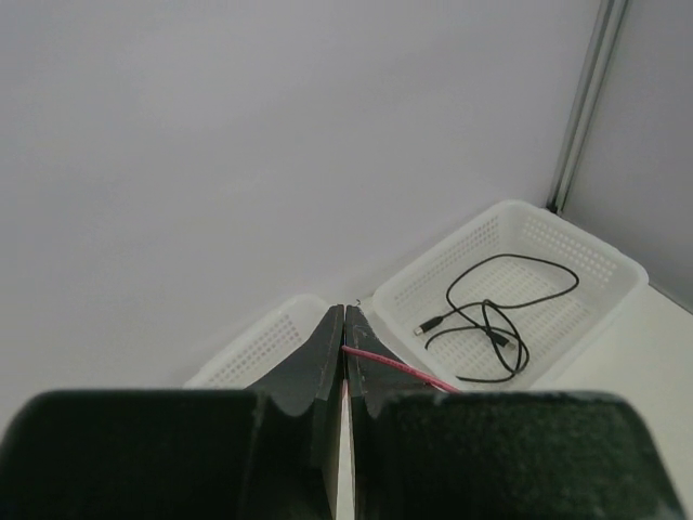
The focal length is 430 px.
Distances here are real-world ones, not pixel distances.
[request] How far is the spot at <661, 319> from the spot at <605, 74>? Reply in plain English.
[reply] My estimate is 41.1 cm.
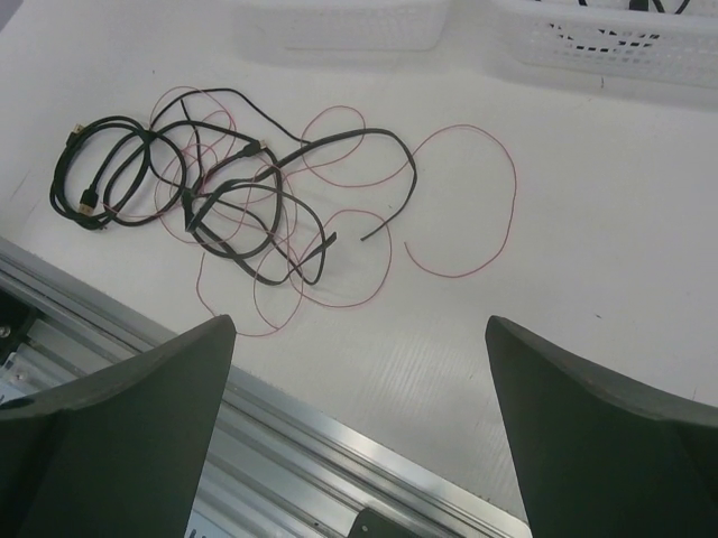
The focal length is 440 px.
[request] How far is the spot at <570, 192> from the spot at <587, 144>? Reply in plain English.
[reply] My estimate is 5.5 cm.
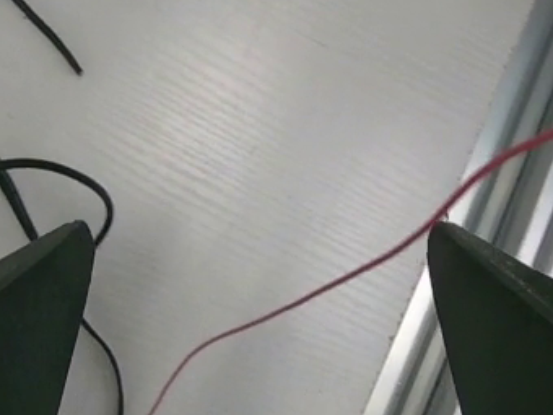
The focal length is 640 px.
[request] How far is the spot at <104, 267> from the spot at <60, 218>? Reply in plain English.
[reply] My estimate is 2.7 cm.
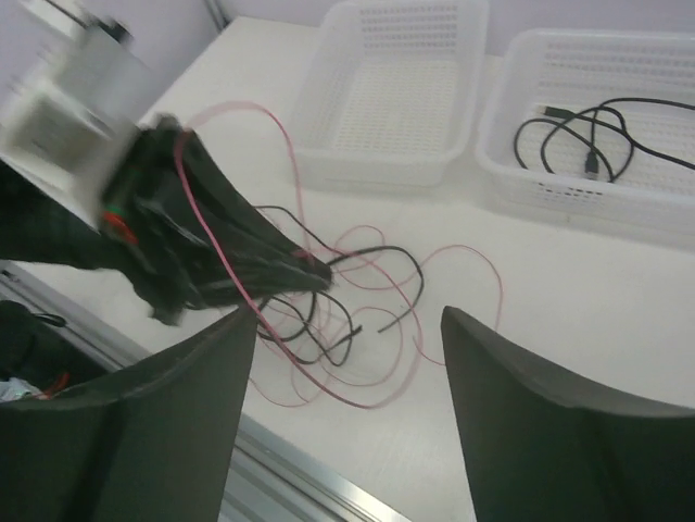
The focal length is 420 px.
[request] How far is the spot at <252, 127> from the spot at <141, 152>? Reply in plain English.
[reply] My estimate is 59.6 cm.
